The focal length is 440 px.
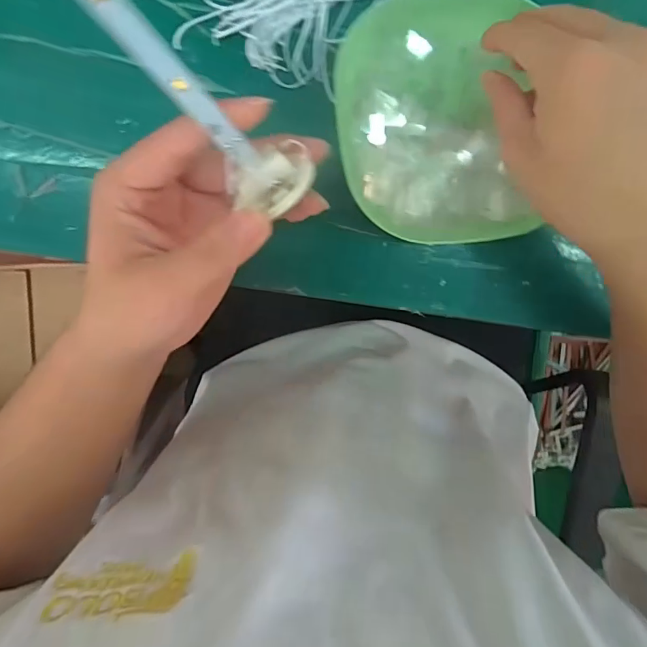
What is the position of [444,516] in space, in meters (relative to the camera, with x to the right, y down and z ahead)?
(0.068, 0.101, 0.254)

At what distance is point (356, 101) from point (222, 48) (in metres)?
0.09

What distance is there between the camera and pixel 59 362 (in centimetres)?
24.3

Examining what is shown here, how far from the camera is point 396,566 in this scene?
22.5cm

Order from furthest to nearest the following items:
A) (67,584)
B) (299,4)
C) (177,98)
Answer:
(299,4) → (67,584) → (177,98)

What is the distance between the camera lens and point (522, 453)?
44.5 cm

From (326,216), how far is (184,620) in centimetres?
19.7

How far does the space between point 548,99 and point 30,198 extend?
0.29 meters

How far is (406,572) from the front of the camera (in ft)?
0.73

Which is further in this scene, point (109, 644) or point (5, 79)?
point (5, 79)

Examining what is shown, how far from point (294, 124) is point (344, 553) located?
23.0 cm

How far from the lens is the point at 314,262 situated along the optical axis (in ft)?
0.92

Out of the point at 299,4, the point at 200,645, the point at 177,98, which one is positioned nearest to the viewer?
the point at 177,98

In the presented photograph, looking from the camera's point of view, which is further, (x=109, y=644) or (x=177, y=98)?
(x=109, y=644)

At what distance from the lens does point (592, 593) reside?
0.728ft

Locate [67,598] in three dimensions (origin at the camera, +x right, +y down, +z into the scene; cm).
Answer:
(-9.5, 10.2, 20.8)

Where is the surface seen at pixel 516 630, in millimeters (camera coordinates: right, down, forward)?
(80, 122, 193)

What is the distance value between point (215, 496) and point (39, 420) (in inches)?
3.86

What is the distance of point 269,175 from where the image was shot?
0.18 m

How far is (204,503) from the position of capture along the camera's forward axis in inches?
10.29

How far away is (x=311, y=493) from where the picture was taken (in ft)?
0.85

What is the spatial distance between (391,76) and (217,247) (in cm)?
16.0

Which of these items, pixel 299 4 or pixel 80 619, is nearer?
pixel 80 619
